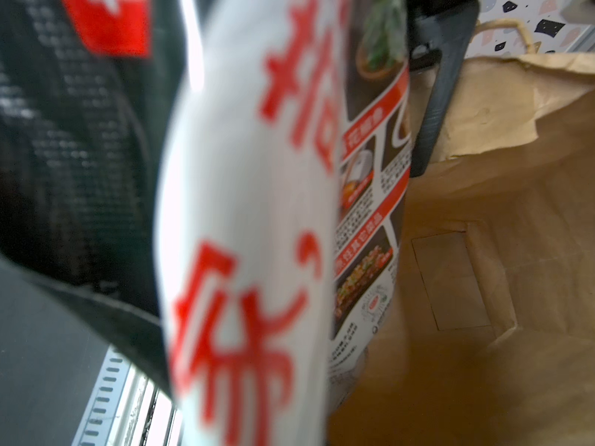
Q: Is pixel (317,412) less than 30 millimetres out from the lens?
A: No.
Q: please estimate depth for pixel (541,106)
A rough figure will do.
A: 14 centimetres.
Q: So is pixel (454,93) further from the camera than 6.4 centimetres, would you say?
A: Yes.
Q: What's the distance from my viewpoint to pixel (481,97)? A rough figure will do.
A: 14 centimetres.
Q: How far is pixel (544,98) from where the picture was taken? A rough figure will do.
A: 13 centimetres.
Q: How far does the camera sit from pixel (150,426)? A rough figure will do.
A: 31 centimetres.
